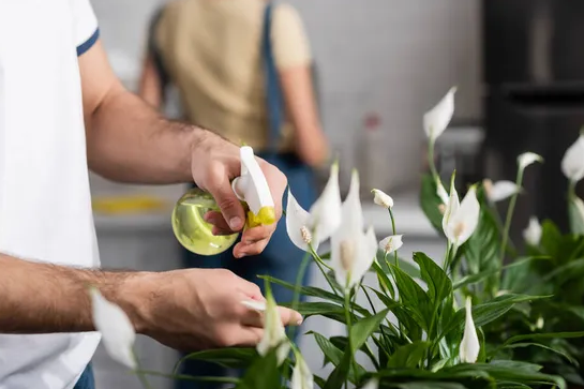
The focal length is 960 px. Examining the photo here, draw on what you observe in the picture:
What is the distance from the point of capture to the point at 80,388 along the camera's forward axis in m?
1.12

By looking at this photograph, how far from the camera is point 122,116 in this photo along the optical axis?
1215 millimetres

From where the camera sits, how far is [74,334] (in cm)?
108

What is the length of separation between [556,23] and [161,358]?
1.45 m

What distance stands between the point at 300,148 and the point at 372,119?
2.33 feet

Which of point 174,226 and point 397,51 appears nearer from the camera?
point 174,226

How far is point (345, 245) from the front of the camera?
62cm

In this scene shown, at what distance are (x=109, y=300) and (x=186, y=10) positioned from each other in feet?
6.24

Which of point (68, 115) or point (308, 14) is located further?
point (308, 14)

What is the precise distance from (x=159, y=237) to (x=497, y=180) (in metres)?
0.99

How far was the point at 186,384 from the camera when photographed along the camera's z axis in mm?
2523

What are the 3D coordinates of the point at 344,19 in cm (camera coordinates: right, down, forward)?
(18, -58, 321)

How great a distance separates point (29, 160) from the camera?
110cm

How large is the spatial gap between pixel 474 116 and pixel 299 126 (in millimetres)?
890

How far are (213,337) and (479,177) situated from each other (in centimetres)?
222

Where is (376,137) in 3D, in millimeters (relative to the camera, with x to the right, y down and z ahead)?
(276, -185, 3128)

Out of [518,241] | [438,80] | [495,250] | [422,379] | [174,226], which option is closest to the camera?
[422,379]

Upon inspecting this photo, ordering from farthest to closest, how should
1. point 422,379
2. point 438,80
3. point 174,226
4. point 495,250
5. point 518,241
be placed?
point 438,80 > point 518,241 > point 495,250 > point 174,226 > point 422,379

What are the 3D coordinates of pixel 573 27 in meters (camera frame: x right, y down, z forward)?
(0.73, -0.43, 2.47)

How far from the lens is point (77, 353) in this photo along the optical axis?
109 centimetres

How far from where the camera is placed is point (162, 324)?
71 cm

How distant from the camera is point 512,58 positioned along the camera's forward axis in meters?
2.54

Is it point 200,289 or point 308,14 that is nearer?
point 200,289
